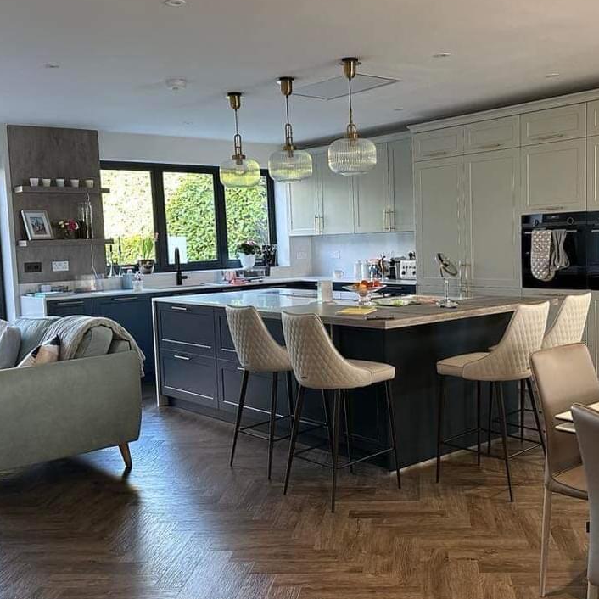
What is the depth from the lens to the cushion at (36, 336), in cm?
488.3
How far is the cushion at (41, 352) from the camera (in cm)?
426.6
